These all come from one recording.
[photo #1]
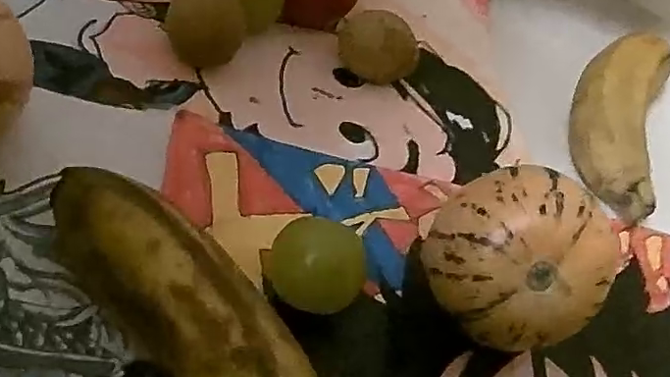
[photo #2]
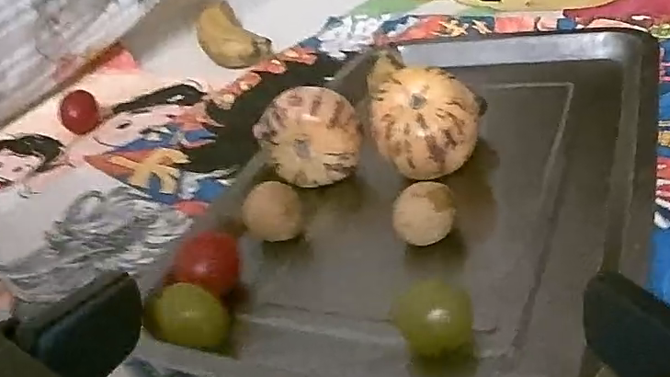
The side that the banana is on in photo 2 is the left.
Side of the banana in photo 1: right.
